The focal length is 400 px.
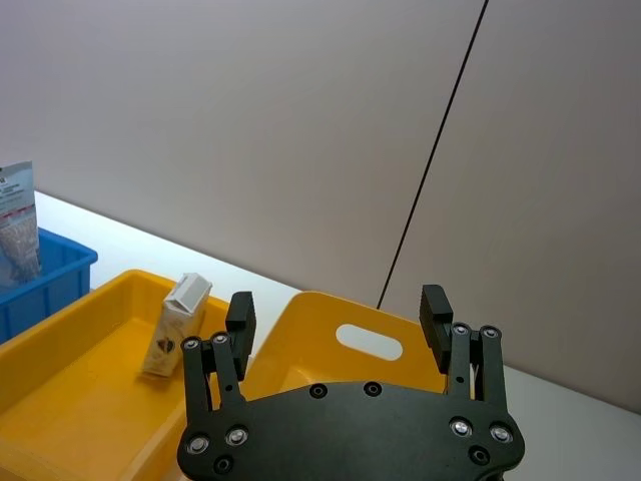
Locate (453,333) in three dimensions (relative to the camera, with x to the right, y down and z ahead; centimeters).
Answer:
(5.2, 3.7, 15.5)

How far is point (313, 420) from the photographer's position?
0.370ft

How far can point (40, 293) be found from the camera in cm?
43.9

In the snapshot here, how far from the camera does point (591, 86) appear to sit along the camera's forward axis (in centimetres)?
45.5

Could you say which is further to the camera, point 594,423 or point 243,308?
point 594,423

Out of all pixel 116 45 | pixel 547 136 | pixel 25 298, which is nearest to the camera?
pixel 25 298

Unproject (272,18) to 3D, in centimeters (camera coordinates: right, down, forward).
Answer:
(-6.7, -30.0, 53.0)

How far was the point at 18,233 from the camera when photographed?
0.443m

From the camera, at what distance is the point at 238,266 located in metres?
0.707

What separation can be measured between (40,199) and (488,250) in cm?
78.6

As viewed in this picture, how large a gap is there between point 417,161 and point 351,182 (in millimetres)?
101

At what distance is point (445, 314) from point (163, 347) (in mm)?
344

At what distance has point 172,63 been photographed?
592mm

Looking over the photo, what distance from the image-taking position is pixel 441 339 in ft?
0.518

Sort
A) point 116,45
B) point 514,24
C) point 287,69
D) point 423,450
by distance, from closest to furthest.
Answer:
1. point 423,450
2. point 514,24
3. point 287,69
4. point 116,45

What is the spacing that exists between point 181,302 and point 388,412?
328 millimetres

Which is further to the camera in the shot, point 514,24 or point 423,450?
point 514,24

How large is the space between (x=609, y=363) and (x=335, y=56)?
600 mm

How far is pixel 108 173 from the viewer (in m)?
0.704

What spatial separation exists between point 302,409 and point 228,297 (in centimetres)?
51.2

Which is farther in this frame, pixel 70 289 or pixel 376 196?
pixel 376 196

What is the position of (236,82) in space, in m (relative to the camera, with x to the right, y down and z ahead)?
(-0.126, -0.232, 0.577)

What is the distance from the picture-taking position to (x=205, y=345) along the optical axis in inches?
6.05
